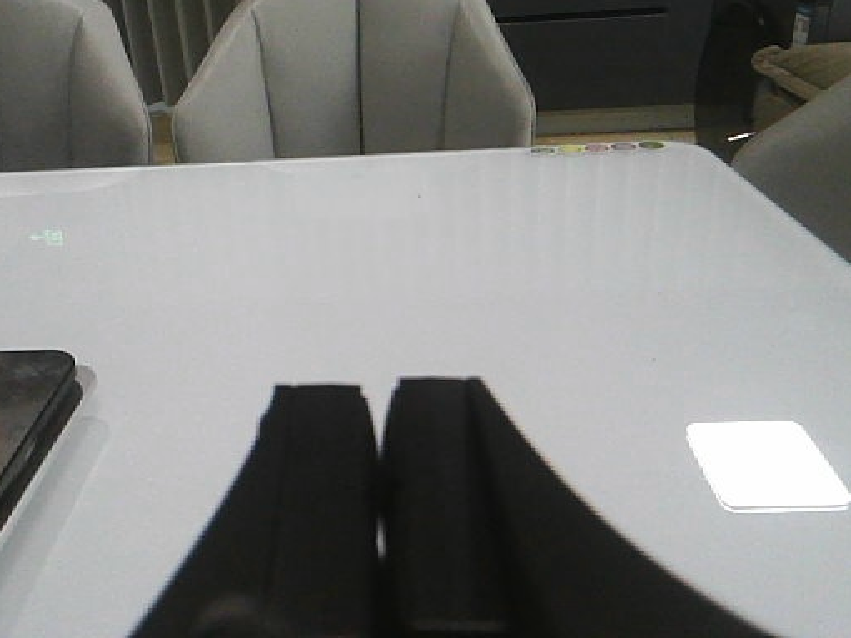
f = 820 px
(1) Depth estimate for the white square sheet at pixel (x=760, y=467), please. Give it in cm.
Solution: About 40.1 centimetres.
